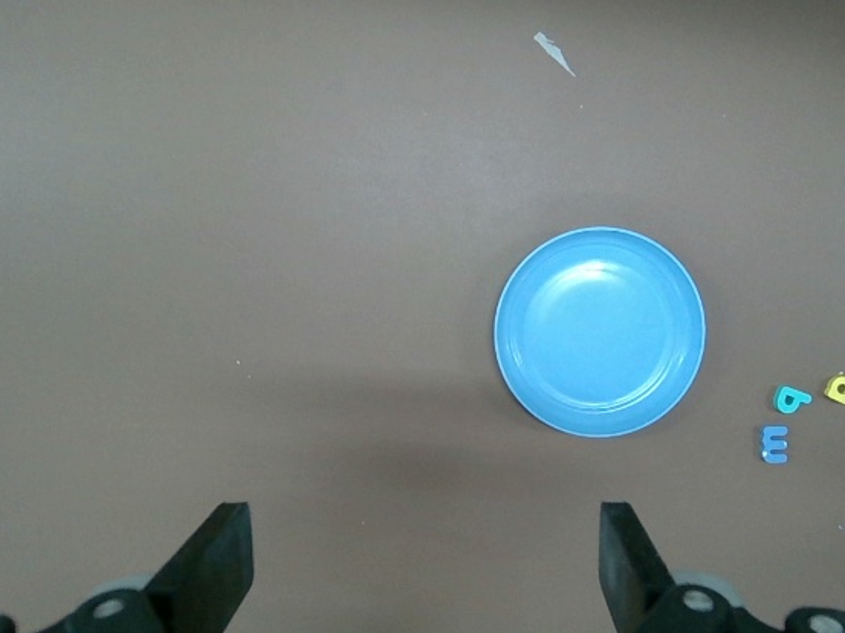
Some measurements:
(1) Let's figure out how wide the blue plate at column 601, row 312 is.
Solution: 195 millimeters
